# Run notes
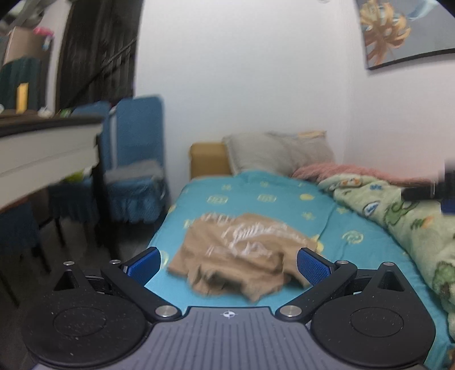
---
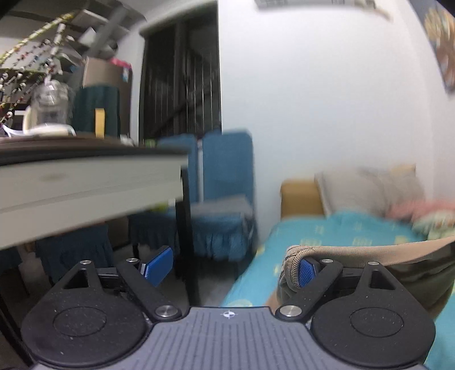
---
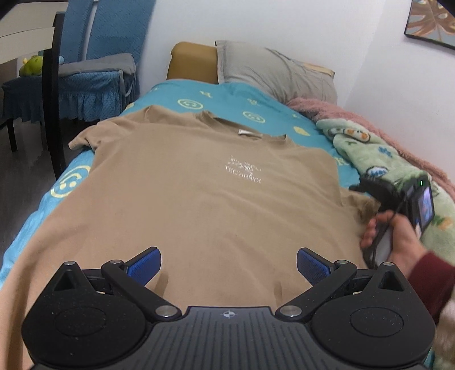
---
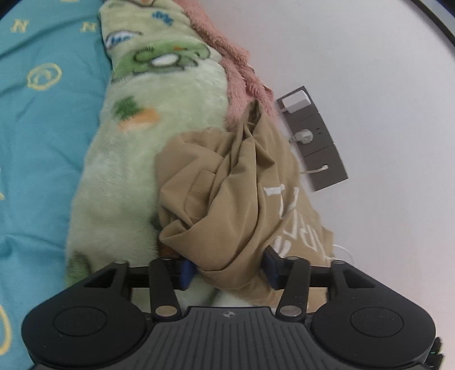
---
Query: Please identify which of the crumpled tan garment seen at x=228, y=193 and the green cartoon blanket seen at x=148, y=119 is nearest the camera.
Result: The crumpled tan garment is closest.
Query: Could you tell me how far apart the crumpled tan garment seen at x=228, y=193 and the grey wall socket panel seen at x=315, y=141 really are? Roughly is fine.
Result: It's about 0.40 m.
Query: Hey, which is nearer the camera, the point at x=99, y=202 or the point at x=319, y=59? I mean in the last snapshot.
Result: The point at x=99, y=202.
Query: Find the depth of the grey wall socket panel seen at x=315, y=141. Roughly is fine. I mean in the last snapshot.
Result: I'd estimate 0.45 m.
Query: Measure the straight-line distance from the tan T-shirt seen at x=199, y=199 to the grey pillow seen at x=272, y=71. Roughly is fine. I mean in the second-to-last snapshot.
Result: Just about 0.87 m.
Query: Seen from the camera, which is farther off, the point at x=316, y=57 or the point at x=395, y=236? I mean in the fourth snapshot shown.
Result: The point at x=316, y=57 is the farther one.
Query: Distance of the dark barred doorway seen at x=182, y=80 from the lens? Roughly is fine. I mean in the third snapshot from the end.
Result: 1.61 m.
